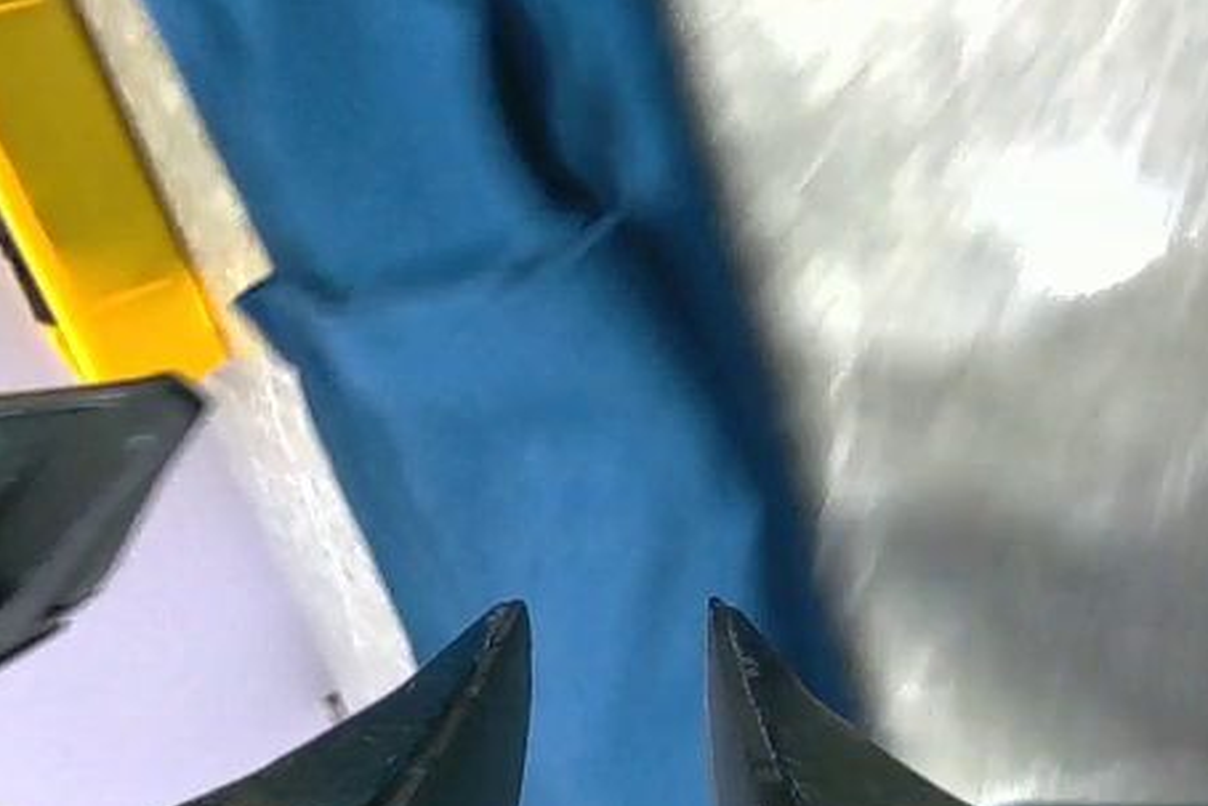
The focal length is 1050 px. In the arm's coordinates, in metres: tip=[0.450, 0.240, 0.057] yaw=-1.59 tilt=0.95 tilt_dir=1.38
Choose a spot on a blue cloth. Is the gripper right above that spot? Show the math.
Blue cloth: at (421, 49)
Going straight down, the gripper lands at: (779, 539)
Offset right in the picture ≈ -0.083 m
Offset up in the picture ≈ 0.054 m
Picture right, in the arm's axes = (cos(yaw), sin(yaw)) = (cos(-1.59), sin(-1.59)) = (-0.019, -1.000)
Picture up, in the arm's axes = (-sin(yaw), cos(yaw)) = (1.000, -0.019)
Move = offset right × picture right + offset up × picture up = -0.083 × (-0.019, -1.000) + 0.054 × (1.000, -0.019) = (0.056, 0.082) m
New position = tip + move = (0.450, 0.240) + (0.056, 0.082) = (0.506, 0.322) m
Length of the move = √(0.056² + 0.082²) = 0.099 m
Lined up (within 0.02 m)? 0.099 ≥ 0.02, so no
